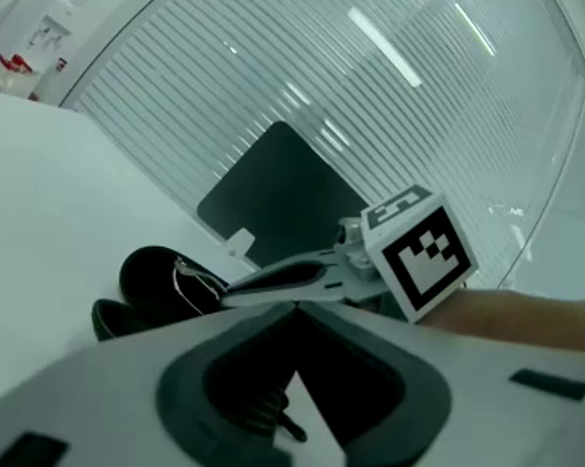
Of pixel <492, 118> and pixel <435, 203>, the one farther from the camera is pixel <492, 118>.
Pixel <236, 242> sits 43.1 cm from the camera.
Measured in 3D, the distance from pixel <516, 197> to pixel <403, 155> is 45.0 cm.
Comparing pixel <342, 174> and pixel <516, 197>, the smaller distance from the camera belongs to pixel <342, 174>.
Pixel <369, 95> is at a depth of 43.7 cm.
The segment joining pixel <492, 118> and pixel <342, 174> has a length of 48.1 cm.
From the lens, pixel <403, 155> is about 48.6 cm away.
